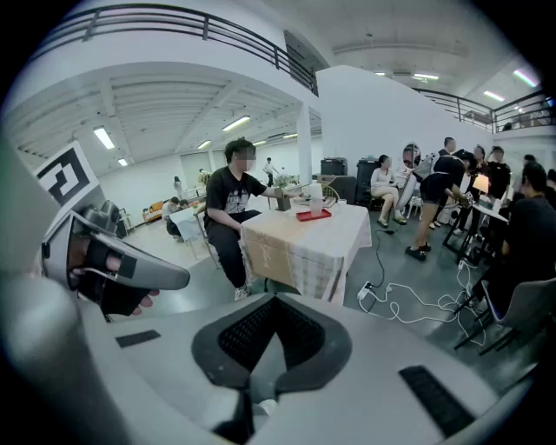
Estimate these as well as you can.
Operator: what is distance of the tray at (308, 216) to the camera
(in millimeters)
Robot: Around 767 mm.
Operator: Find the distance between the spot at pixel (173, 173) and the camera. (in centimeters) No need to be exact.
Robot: It's about 414 cm away.
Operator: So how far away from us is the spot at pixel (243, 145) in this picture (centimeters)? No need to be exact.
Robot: That's 83 cm.
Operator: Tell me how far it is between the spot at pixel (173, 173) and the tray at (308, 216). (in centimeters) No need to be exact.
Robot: It comes to 581 cm.
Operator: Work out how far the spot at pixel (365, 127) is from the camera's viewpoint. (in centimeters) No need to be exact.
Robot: Estimated at 229 cm.
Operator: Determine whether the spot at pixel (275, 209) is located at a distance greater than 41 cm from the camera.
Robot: Yep
